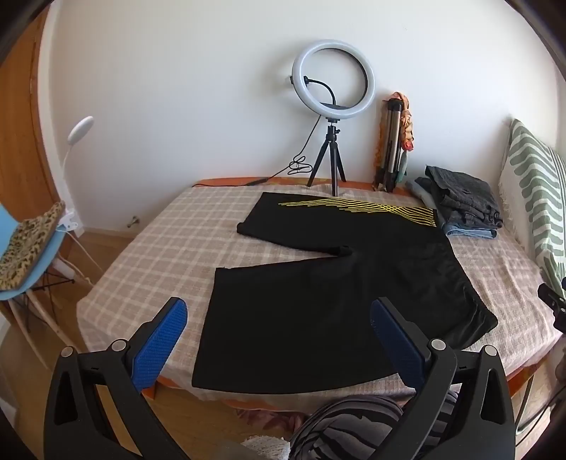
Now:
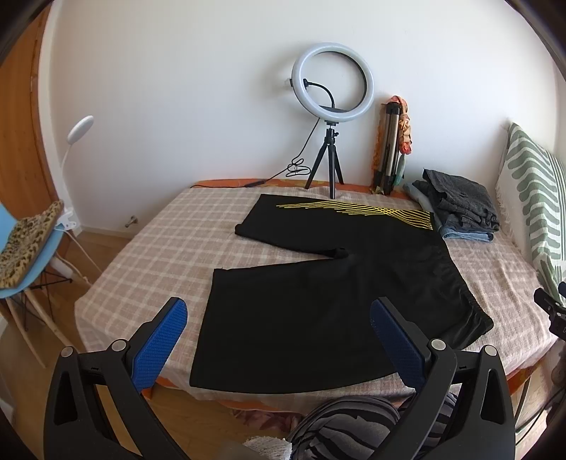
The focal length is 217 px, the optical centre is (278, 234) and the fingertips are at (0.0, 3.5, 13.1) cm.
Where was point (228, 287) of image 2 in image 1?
[230, 286]
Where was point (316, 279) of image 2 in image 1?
[319, 278]
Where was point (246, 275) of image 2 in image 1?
[249, 274]
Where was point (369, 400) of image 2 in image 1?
[374, 399]
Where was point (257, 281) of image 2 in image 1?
[260, 280]
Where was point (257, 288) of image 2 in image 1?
[262, 287]
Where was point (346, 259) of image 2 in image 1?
[350, 257]
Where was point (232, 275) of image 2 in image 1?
[235, 274]
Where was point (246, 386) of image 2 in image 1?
[248, 387]
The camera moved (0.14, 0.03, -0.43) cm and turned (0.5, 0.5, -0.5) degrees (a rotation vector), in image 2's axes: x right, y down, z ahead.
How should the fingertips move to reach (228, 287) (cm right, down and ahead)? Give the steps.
Match in image 1: (230, 286)
Lens distortion: small
Without the rotation = (230, 286) rotated by (-0.5, -0.5, 0.5) degrees = (227, 288)
Disparity in x = 227 − 228 = -1 px, too small to triangulate
Depth ≈ 33.2 cm
Right of the camera ≈ -8.0 cm
Down from the camera ≈ 8.4 cm
From the fingertips = (right, down, depth) − fingertips = (-8.0, 8.4, 33.2) − (0.0, 3.5, 13.1) = (-8.0, 4.9, 20.1) cm
Between the fingers? no
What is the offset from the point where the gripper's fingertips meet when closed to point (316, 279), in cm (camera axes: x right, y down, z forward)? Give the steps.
Match in image 1: (319, 278)
Lens distortion: small
Without the rotation = (319, 278) rotated by (-0.5, -0.5, 0.5) degrees = (317, 280)
Disparity in x = 317 − 316 = 1 px, too small to triangulate
Depth ≈ 33.7 cm
Right of the camera ≈ 6.1 cm
Down from the camera ≈ 7.2 cm
From the fingertips = (right, down, depth) − fingertips = (6.1, 7.2, 33.7) − (0.0, 3.5, 13.1) = (6.1, 3.7, 20.6) cm
Between the fingers? no
